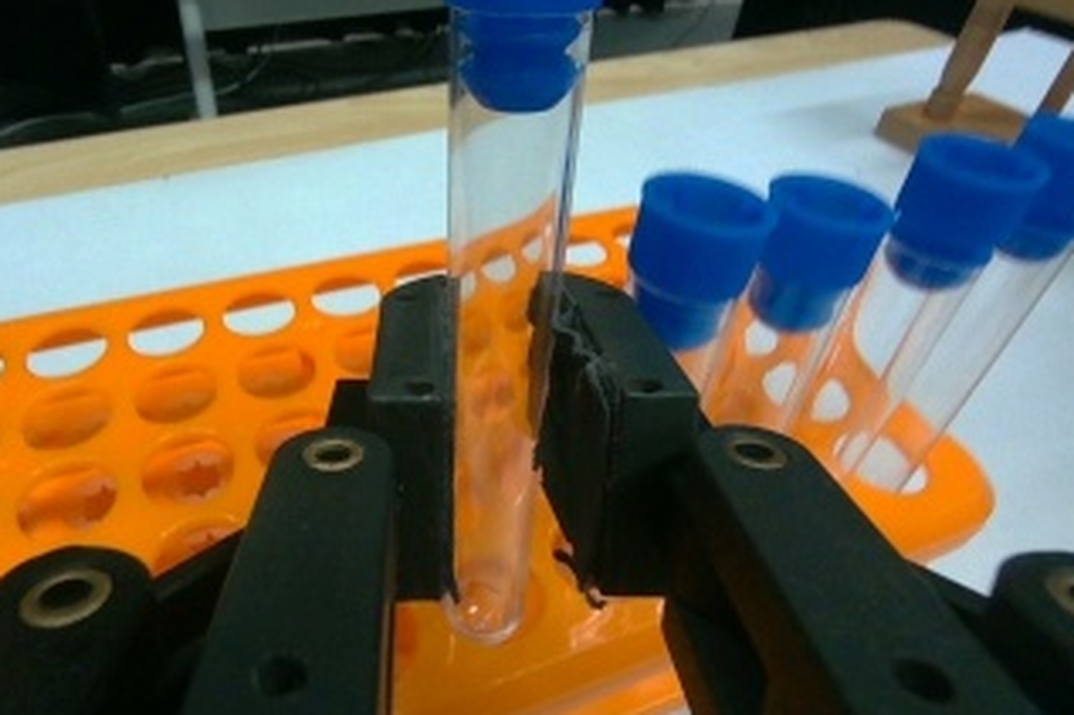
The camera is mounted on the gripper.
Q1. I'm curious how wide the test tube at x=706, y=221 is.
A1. 0.6 inches

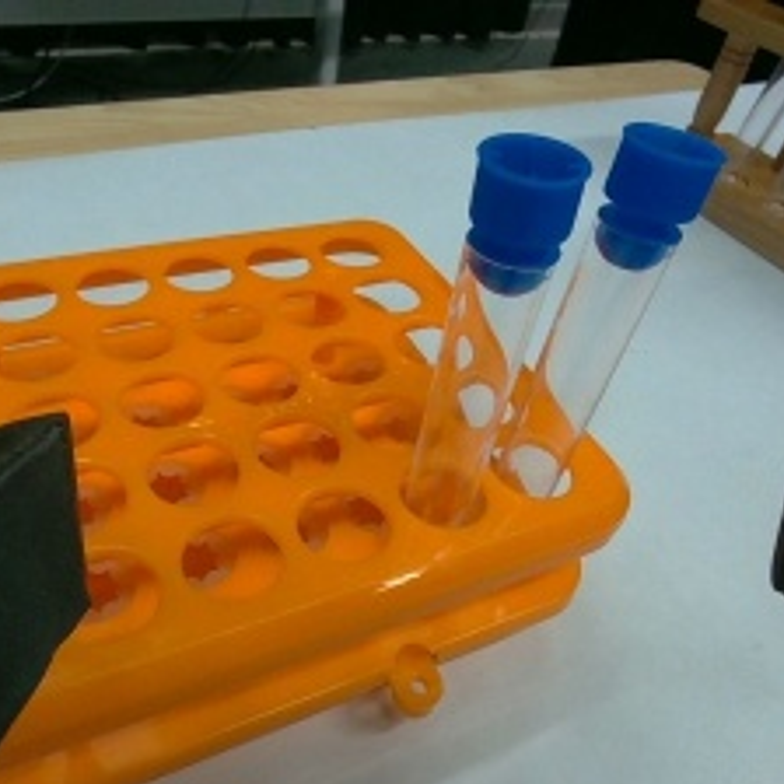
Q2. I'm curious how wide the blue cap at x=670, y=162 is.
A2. 0.6 inches

